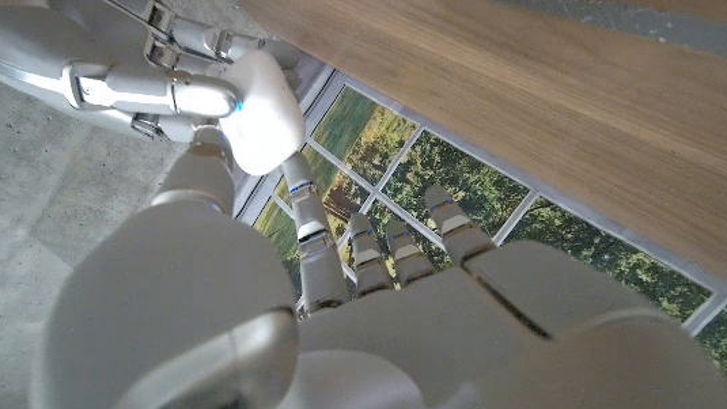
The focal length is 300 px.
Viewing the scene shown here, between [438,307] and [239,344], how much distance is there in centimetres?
4.3

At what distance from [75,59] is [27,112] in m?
0.687

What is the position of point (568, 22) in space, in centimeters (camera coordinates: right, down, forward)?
(14.0, -11.5, 22.8)

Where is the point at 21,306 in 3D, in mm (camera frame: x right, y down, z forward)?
(-881, 241, 694)

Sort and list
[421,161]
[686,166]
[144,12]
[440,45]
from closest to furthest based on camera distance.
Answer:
[144,12], [686,166], [440,45], [421,161]

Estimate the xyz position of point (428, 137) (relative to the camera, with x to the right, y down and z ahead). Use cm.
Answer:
(10.7, -10.1, 52.5)

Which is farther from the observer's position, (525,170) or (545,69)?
(525,170)

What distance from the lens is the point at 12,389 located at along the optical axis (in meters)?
0.776

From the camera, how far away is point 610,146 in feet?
0.978

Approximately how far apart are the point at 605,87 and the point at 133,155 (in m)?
0.893

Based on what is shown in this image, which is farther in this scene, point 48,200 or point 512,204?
point 48,200

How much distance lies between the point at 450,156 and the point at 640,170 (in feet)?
0.778

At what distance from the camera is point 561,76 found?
270 mm

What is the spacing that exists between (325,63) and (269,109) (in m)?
0.554

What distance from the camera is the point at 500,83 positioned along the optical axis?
0.329m

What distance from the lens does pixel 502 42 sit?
28.4 centimetres

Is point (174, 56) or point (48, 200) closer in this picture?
point (174, 56)

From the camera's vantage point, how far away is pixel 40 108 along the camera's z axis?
55.9 cm

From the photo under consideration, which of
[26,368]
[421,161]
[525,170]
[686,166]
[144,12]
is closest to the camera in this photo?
[144,12]

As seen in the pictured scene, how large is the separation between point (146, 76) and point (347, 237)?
41.5 cm

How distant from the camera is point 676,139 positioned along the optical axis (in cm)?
24.8

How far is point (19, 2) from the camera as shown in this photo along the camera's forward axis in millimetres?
152

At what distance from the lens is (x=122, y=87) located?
13.2 cm
